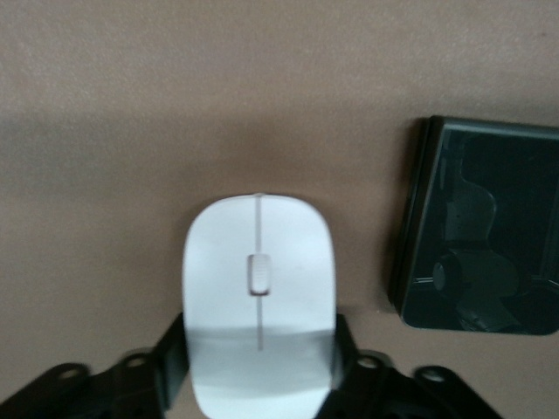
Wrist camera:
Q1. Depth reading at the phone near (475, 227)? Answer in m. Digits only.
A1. 0.127

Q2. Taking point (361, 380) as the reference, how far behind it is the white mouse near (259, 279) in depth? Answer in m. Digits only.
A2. 0.024

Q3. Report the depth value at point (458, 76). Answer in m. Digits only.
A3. 0.124

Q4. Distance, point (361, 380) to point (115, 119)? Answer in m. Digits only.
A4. 0.124

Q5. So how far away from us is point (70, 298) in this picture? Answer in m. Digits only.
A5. 0.147

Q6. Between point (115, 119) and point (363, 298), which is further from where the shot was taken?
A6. point (363, 298)

